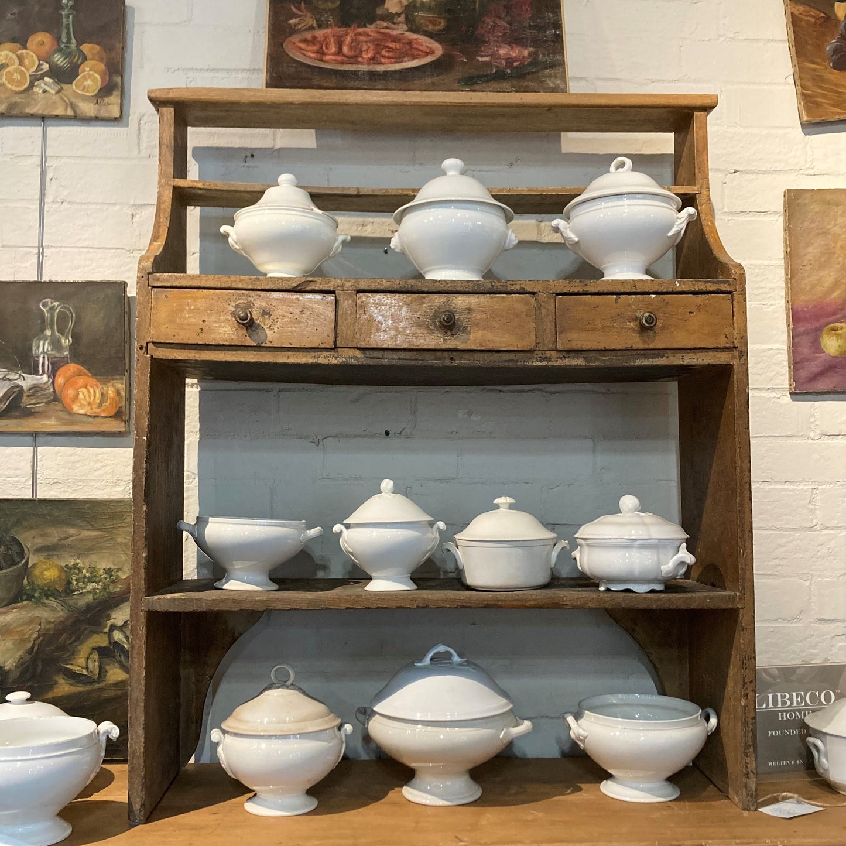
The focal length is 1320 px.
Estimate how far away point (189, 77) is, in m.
3.122
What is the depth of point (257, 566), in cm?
272.0
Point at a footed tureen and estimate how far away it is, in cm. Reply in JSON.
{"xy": [623, 222], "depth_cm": 272.1}
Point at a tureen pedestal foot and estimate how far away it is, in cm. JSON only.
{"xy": [441, 788], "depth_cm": 267.5}
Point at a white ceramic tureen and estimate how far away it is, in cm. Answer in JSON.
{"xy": [442, 725], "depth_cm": 260.8}
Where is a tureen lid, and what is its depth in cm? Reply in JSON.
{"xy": [442, 690], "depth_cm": 265.5}
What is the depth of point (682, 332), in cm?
264.8
